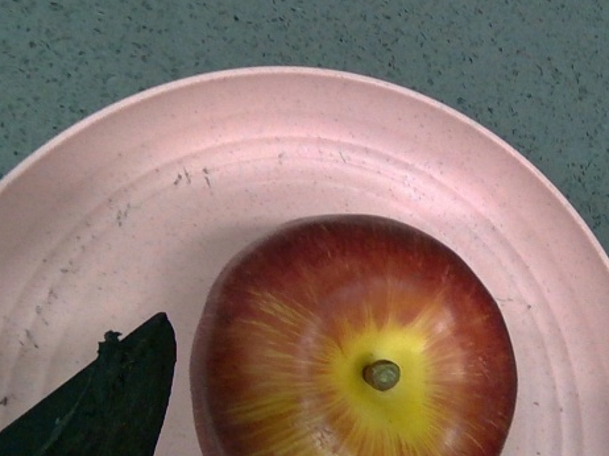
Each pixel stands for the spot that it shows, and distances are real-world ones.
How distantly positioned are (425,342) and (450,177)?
0.105 m

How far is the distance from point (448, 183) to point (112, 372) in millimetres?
148

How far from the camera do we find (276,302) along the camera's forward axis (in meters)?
0.105

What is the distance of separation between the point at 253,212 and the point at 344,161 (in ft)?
0.128

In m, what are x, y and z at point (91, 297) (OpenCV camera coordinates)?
(-0.065, 0.021, 0.164)

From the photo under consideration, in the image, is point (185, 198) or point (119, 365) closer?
point (119, 365)

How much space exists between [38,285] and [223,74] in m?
0.087

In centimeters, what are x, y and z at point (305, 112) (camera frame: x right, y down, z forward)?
(0.0, -4.1, 18.8)

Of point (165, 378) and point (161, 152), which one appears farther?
point (161, 152)

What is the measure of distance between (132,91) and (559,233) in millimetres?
167

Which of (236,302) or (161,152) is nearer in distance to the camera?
(236,302)

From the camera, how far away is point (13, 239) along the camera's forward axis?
0.155 metres

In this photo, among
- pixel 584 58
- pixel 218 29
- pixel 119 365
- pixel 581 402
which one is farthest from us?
pixel 584 58

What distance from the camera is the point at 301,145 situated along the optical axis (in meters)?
0.190

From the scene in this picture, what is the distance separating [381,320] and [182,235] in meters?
0.093

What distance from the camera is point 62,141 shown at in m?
0.159

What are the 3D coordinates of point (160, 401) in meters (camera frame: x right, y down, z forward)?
(-0.025, 0.030, 0.093)

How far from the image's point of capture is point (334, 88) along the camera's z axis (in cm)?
18.7

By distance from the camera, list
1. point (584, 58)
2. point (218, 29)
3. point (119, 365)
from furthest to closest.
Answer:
point (584, 58) > point (218, 29) > point (119, 365)

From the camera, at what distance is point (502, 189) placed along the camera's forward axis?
0.627 ft

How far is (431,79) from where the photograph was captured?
232 millimetres

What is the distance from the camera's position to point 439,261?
0.114 metres

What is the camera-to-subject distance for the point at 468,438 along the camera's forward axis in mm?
103
